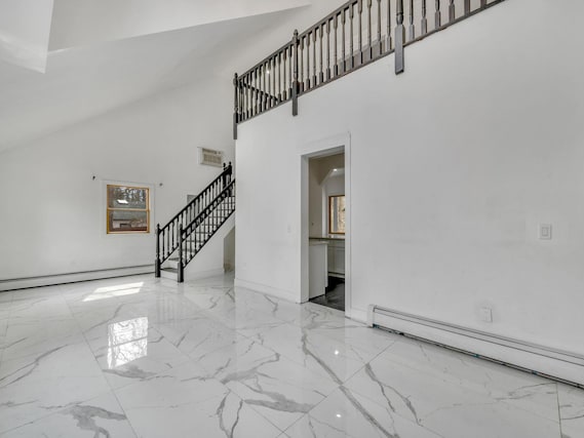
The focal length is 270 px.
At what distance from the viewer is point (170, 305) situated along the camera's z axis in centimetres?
409

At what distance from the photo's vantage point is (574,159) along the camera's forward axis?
1.95m

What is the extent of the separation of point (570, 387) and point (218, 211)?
6264 millimetres

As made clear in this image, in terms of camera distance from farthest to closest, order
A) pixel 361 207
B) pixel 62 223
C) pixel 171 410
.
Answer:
pixel 62 223 > pixel 361 207 > pixel 171 410

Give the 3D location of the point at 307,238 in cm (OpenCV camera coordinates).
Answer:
(24, 29, 410)

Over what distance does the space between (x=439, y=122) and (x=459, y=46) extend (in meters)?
0.70

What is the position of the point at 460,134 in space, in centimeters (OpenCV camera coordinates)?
(158, -79, 249)

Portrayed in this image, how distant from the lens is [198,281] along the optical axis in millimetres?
5639

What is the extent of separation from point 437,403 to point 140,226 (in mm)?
6641

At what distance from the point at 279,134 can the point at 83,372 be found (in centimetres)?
364

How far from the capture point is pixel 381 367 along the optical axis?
222 cm

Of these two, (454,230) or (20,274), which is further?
(20,274)

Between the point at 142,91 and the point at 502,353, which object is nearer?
the point at 502,353

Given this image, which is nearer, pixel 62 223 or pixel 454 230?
pixel 454 230

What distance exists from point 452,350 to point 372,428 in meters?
1.41

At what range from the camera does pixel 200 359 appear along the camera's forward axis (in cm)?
244

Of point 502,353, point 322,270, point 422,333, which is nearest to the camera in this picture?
point 502,353

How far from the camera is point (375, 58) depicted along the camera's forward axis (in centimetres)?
315

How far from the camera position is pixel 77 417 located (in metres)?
1.73

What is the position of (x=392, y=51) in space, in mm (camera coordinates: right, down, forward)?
(1132, -1874, 3007)

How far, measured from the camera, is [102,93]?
4.07m

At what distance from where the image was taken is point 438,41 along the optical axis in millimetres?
2644

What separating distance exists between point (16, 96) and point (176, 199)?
4.39 meters
